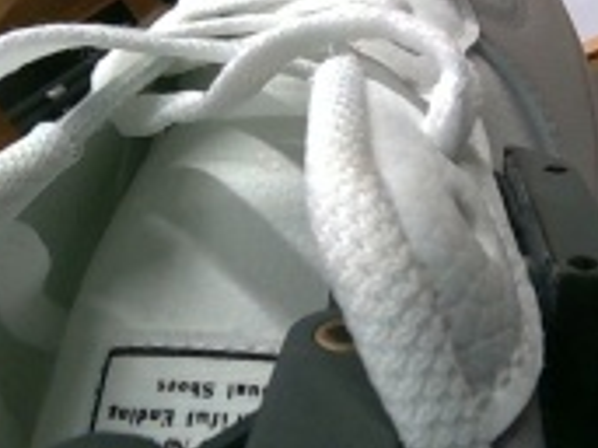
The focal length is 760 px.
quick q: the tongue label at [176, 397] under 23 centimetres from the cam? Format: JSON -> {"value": true}
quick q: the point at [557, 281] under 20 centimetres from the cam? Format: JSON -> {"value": true}
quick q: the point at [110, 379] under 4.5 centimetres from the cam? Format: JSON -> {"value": false}
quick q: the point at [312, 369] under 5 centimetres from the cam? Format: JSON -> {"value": false}
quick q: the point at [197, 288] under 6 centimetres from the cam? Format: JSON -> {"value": false}
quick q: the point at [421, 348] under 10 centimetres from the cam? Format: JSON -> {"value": true}
